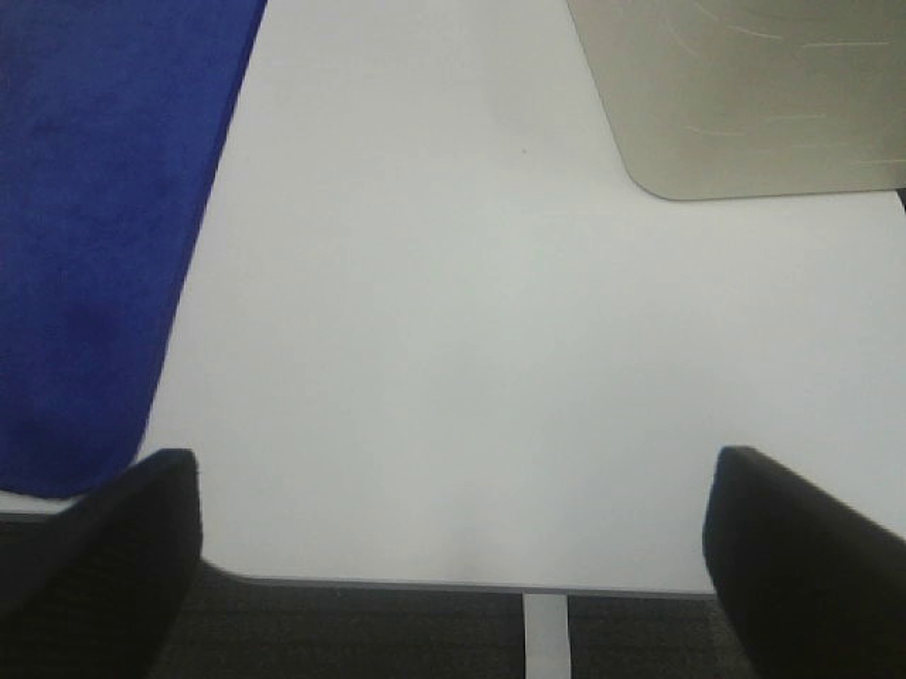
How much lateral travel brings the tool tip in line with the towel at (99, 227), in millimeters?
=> 194 millimeters left.
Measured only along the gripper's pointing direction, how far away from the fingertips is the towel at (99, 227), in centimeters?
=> Approx. 29.8 centimeters.
